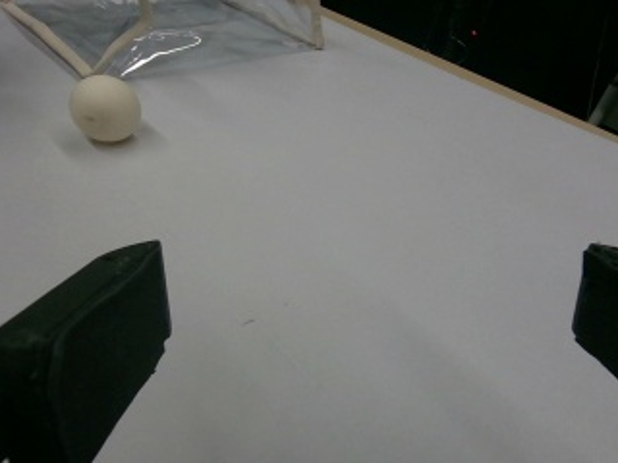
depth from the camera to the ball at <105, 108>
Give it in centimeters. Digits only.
25.2
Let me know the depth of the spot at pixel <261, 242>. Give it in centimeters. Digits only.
22.2
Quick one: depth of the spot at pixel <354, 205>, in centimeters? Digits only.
25.5
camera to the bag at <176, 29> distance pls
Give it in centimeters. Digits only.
44.9
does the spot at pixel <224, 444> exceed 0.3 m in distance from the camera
Nope
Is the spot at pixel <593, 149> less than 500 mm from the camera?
Yep
